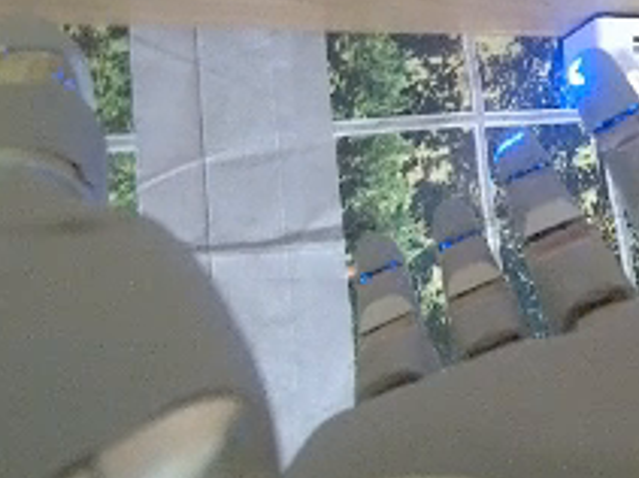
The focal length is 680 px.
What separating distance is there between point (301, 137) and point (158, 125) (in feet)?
0.355

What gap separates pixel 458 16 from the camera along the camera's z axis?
53.5 centimetres

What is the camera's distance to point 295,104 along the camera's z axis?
57.3cm

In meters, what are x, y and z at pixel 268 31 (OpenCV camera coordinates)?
(-0.038, -0.160, 0.576)

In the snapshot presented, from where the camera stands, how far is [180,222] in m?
0.566

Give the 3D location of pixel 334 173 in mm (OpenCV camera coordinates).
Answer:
(17, -51, 571)

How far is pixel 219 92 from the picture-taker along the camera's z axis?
1.875 feet

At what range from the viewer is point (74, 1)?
51.6cm

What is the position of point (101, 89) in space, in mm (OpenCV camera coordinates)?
(-160, -109, 569)

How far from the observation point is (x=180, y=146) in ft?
1.864

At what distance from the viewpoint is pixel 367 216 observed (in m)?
0.569

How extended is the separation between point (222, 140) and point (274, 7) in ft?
0.355

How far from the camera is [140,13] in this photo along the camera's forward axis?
0.540 metres

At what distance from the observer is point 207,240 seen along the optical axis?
1.857ft
